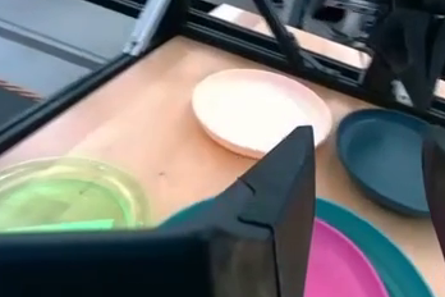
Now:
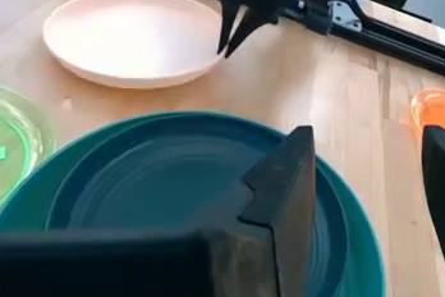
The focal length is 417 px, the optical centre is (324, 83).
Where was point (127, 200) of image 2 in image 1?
hidden
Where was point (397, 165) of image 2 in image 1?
out of view
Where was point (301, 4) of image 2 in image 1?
[368, 84]
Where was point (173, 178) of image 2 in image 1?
hidden
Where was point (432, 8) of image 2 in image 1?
out of view
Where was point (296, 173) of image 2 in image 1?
on the gripper
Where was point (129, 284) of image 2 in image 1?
on the gripper
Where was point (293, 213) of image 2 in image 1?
on the gripper
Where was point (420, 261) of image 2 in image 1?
out of view
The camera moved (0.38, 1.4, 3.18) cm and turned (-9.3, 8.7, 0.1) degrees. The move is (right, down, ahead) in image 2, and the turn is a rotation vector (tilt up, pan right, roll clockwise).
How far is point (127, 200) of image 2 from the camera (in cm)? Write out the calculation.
Same point in image 1: hidden, so can't triangulate
Depth: about 28.2 cm
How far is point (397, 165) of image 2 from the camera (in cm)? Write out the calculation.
Same point in image 1: out of view, so can't triangulate
Depth: about 47.8 cm
